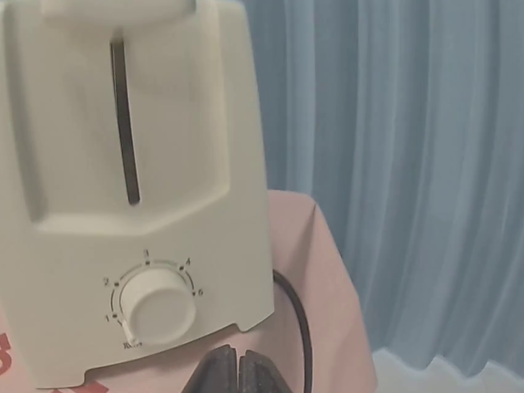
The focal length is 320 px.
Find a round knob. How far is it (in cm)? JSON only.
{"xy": [160, 306], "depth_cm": 11.7}
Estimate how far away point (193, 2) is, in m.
0.11
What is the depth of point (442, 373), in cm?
88.2
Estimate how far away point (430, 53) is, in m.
0.66
